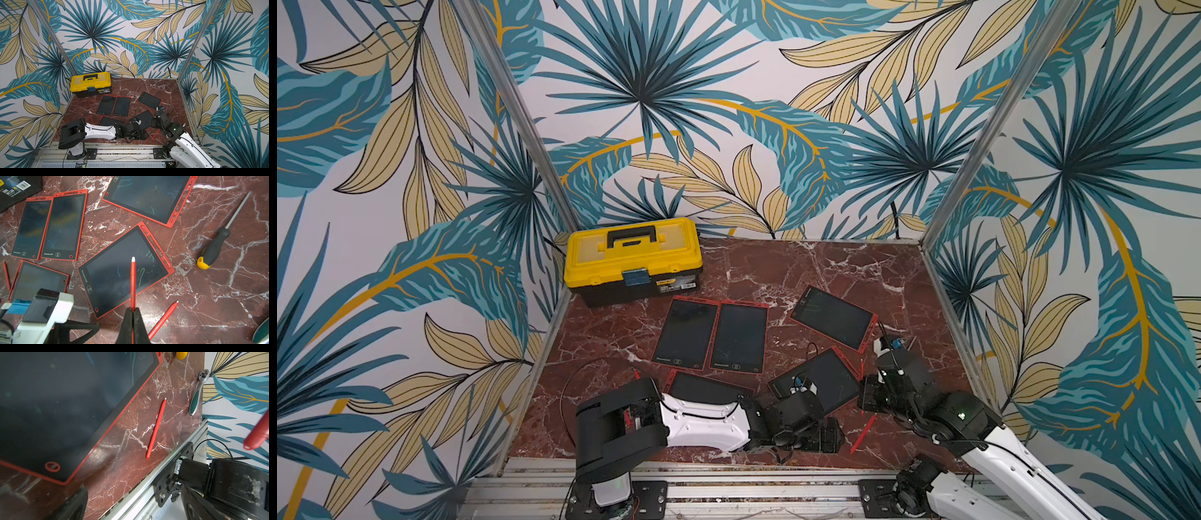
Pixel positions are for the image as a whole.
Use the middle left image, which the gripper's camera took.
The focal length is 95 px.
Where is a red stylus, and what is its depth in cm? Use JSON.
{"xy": [133, 281], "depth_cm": 8.4}
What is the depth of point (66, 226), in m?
0.309
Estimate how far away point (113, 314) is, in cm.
23.6
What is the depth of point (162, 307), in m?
0.211
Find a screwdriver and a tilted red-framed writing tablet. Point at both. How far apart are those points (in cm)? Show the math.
Screwdriver: pixel (215, 247), depth: about 18.3 cm
Tilted red-framed writing tablet: pixel (125, 270), depth: about 24.1 cm
Difference in the image plane: about 18.6 cm
Depth difference = 24.1 - 18.3 = 5.8 cm
Straight-line distance = sqrt(difference in the image plane^2 + depth difference^2) = sqrt(18.6^2 + 5.8^2) = 19.5 cm
